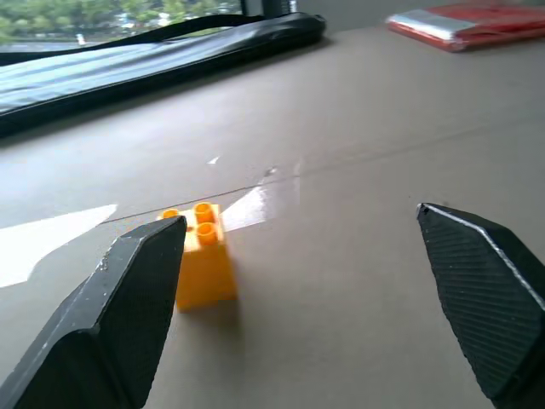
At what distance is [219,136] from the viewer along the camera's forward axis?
1.127ft

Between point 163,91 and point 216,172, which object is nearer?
point 216,172

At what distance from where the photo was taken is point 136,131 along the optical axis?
1.200 feet

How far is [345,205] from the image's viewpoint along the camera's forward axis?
0.758 feet

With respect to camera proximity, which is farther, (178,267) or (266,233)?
(266,233)

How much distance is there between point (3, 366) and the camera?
6.18 inches

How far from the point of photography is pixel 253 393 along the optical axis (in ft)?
0.427

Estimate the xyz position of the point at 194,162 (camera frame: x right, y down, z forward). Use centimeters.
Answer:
(-7.1, -3.9, 30.5)

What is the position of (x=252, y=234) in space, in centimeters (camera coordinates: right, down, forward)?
(-1.3, 1.8, 21.4)

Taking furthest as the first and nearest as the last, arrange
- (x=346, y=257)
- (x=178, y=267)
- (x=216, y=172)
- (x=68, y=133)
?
(x=68, y=133)
(x=216, y=172)
(x=346, y=257)
(x=178, y=267)

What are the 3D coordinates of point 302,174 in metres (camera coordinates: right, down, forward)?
(0.024, -0.025, 0.271)

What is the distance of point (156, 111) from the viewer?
40.5 centimetres

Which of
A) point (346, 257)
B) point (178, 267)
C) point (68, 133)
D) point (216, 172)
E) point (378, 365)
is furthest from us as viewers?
point (68, 133)

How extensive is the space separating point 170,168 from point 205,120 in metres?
0.100

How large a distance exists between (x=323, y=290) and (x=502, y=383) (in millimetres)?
108

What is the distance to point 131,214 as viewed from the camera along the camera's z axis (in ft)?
0.810

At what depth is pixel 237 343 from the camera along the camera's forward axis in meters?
0.150

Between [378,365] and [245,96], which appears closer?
[378,365]

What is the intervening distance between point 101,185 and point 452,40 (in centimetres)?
48.2

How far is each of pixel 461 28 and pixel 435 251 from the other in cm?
50.0

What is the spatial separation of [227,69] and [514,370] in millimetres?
509

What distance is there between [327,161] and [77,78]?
35.3 centimetres

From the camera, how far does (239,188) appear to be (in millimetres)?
262
